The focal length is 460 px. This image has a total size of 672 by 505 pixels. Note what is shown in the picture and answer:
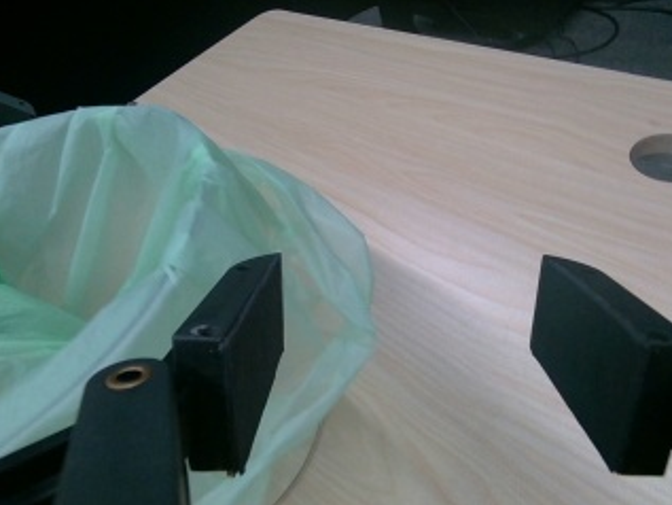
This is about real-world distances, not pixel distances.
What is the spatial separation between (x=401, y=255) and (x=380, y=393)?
0.097 metres

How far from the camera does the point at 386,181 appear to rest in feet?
1.196

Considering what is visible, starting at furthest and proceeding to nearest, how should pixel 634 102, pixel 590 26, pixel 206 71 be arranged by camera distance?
pixel 590 26, pixel 206 71, pixel 634 102

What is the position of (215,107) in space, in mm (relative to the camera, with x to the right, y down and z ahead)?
(-132, -160, 517)

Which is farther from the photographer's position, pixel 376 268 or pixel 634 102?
pixel 634 102

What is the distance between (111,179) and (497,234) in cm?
22.9

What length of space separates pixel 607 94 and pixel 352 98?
0.224 m

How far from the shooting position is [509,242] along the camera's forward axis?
11.65 inches

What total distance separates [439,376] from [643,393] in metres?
0.195

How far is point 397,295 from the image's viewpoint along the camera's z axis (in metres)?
0.296

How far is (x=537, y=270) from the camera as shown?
278 millimetres

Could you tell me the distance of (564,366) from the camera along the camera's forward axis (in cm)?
8.7

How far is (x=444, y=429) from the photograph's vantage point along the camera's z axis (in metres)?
0.237

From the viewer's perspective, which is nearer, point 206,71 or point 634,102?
point 634,102

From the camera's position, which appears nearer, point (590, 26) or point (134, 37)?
point (134, 37)

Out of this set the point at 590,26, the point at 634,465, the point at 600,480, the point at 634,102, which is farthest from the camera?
the point at 590,26

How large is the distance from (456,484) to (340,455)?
62mm

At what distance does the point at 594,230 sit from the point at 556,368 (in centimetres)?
23.1

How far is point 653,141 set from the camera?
1.032 feet

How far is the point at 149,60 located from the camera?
2.731ft

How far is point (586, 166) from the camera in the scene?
0.317m

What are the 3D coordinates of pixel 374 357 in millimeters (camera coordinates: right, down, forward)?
(23, 63, 274)

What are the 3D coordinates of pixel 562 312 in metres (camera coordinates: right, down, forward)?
(0.045, 0.012, 0.088)
